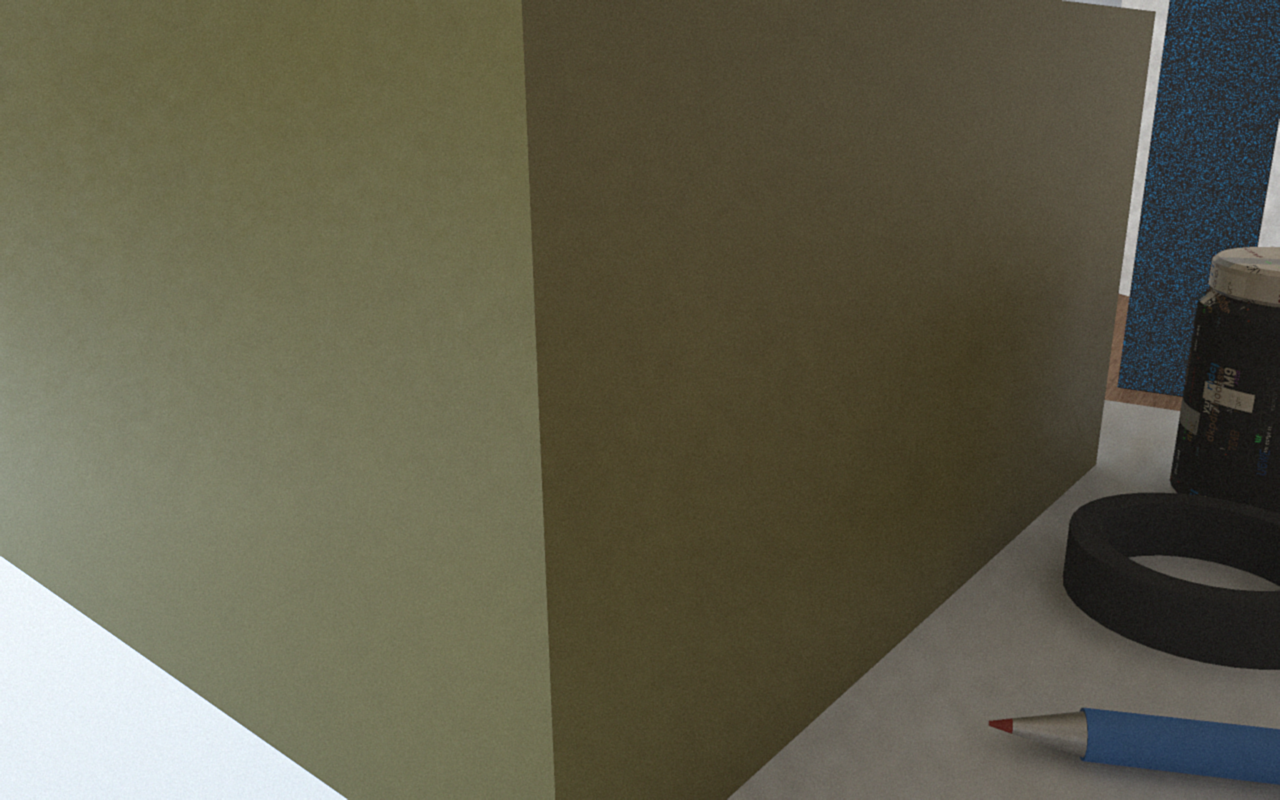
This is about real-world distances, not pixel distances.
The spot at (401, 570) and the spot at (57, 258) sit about 0.178 m from each other.
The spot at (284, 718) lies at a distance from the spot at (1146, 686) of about 0.277 m.
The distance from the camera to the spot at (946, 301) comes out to 0.350 m.
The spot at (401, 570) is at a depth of 0.250 m.
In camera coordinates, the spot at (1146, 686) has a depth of 0.347 m.
